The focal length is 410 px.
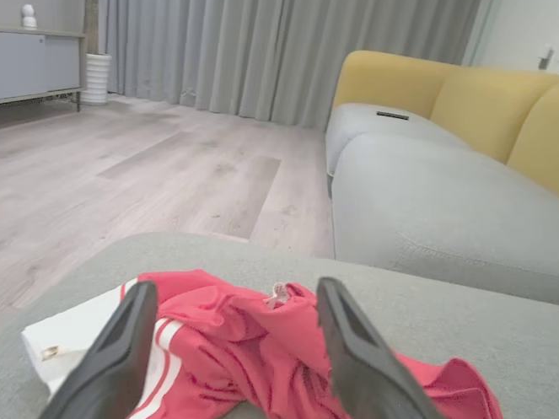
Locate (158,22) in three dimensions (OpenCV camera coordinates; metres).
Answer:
(-1.062, -1.637, 3.694)

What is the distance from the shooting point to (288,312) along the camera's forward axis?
235 millimetres

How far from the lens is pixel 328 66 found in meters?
3.712

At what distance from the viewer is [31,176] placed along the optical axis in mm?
1566

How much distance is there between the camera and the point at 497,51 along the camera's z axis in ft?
9.481

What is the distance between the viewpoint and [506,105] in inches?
69.95

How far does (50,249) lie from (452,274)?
1.005 meters

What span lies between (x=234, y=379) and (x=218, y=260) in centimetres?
21.8

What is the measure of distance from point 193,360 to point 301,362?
6.4cm

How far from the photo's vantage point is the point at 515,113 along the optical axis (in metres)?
1.702

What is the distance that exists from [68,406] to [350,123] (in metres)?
2.013

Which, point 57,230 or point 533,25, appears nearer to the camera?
point 57,230

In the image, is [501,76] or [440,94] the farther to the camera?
[440,94]

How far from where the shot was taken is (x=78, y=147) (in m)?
2.030

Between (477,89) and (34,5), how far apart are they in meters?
2.734

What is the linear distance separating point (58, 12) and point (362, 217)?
9.978 feet

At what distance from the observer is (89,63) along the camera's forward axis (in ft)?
9.805

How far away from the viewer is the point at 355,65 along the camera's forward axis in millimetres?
2907

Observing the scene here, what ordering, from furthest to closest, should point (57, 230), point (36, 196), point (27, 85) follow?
point (27, 85) → point (36, 196) → point (57, 230)

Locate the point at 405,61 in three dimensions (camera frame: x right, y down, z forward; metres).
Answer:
(0.800, -0.937, 2.851)

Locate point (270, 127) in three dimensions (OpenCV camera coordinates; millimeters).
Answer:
(-87, -674, 3549)

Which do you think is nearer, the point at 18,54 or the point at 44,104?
the point at 18,54

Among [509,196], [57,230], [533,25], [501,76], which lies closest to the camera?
[509,196]
